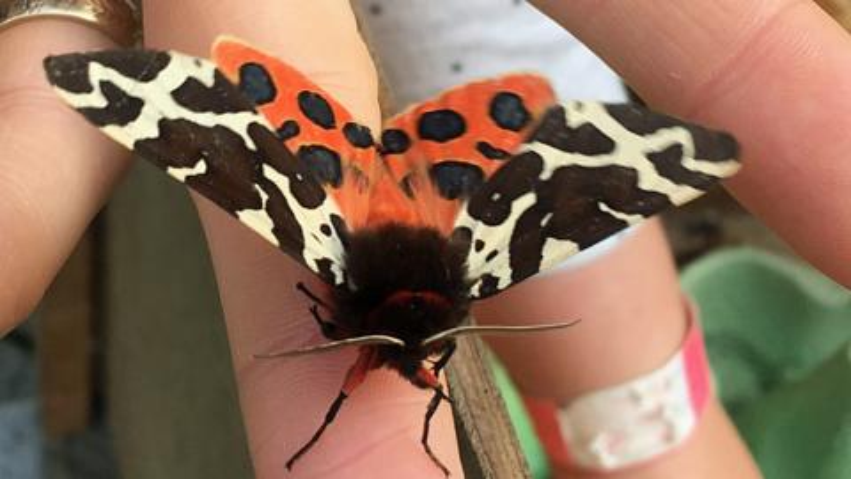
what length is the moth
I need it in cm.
5.8

